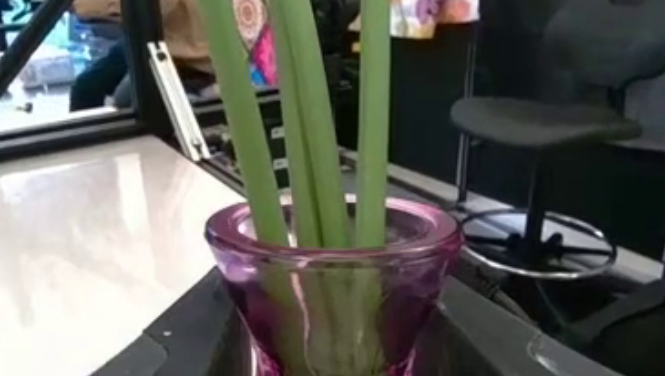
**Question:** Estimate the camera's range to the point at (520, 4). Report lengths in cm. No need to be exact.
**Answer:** 208 cm

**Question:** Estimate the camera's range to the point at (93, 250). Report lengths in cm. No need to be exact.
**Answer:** 41 cm

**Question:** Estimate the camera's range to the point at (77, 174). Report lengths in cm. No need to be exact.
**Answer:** 56 cm

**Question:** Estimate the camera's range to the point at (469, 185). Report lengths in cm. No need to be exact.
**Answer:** 251 cm

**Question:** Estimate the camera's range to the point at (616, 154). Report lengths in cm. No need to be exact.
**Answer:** 200 cm

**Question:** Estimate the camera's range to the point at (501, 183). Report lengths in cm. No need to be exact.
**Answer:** 238 cm

